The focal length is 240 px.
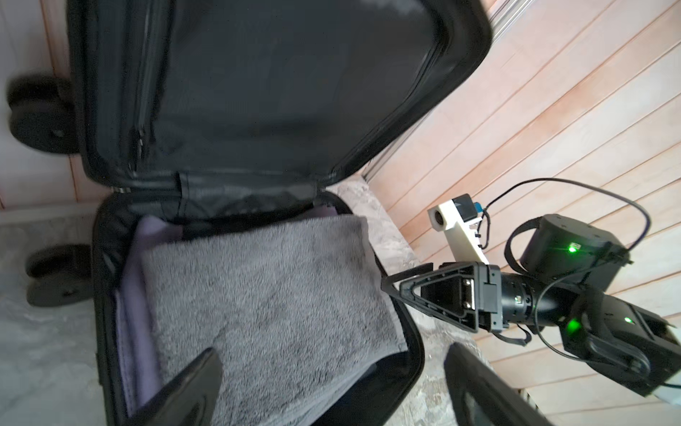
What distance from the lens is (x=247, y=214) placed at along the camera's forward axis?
36.7cm

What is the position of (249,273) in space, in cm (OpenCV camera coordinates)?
(-10.5, 6.5, 27.1)

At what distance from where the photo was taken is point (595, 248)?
24.9 centimetres

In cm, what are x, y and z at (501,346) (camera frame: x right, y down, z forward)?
(45.2, 35.2, 68.5)

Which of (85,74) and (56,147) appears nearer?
(85,74)

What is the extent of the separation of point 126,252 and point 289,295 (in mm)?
171

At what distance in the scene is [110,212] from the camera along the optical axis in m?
0.221

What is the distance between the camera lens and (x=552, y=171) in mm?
576

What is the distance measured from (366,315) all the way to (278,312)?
138 millimetres

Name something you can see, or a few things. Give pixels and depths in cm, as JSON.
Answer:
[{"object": "folded grey towel", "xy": [264, 289], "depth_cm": 27.3}]

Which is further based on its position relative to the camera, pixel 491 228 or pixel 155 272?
pixel 491 228

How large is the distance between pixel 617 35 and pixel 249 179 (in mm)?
730

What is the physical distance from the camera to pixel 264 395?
0.226m

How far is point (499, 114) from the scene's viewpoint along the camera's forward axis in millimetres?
619

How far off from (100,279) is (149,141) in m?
0.120

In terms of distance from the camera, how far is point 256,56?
8.14 inches

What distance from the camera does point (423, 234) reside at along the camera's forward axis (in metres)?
0.785

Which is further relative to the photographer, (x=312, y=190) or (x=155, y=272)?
(x=312, y=190)
